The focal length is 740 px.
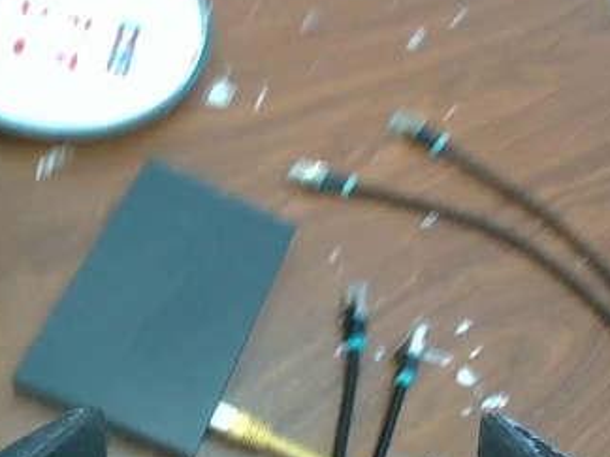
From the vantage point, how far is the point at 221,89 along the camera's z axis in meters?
0.533

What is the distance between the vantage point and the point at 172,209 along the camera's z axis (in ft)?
1.436

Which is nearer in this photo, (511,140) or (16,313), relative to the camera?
(16,313)

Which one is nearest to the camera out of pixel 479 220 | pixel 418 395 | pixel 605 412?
pixel 418 395

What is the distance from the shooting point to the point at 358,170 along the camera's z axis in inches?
20.73

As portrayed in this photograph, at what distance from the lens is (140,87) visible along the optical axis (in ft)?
1.646

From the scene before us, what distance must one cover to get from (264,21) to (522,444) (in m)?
0.510

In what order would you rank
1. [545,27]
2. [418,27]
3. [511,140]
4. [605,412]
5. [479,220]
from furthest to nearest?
[545,27]
[418,27]
[511,140]
[479,220]
[605,412]

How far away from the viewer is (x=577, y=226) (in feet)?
1.827

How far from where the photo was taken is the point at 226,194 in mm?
454

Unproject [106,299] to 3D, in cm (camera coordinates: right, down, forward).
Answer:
(-10.6, 3.9, 39.6)

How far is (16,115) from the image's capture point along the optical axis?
45.5 cm

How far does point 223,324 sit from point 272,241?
0.064 meters

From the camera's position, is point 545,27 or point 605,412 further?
point 545,27

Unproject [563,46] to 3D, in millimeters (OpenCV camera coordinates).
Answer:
(235, -164, 675)

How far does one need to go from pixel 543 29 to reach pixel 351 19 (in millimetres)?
191

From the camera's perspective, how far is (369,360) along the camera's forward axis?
44.6 centimetres

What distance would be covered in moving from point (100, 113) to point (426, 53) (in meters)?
0.276

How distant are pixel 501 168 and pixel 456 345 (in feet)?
0.543

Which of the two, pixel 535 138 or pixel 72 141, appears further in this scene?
pixel 535 138

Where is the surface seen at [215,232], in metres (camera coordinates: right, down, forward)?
(-0.052, 0.003, 0.438)

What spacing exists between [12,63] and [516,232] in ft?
1.188

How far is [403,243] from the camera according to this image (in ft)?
1.647
